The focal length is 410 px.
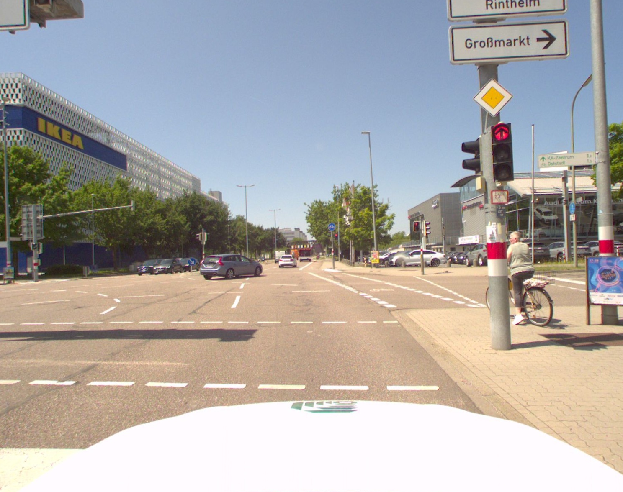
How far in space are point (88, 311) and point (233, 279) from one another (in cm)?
1198

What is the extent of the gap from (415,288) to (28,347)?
38.5 ft

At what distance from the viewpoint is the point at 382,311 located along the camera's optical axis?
9675 mm

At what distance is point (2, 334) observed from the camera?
8.01 m

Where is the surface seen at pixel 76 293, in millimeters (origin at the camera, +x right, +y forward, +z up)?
(-9739, 17098, -1980)

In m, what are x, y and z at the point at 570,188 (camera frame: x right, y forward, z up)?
(26.19, 40.52, 5.72)

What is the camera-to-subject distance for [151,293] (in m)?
15.5

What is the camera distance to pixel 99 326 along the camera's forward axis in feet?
27.8

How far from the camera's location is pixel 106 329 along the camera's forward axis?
26.4 ft

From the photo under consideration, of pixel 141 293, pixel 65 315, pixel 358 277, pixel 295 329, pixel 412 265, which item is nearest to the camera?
pixel 295 329

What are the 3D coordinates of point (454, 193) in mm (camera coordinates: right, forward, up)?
(26462, 74488, 9525)

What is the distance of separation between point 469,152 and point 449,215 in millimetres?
72022

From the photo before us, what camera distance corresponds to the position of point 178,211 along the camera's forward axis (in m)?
77.6

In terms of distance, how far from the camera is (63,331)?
7997 mm

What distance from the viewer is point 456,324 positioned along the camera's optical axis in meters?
7.78

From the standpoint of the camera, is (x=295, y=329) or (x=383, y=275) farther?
(x=383, y=275)

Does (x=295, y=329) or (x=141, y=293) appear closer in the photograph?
(x=295, y=329)

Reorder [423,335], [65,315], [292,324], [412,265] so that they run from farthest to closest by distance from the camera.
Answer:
[412,265] → [65,315] → [292,324] → [423,335]

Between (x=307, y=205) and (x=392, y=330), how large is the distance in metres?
60.6

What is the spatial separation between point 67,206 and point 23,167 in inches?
231

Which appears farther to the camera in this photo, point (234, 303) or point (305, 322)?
point (234, 303)

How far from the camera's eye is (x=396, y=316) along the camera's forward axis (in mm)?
9080

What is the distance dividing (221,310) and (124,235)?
54.9 metres
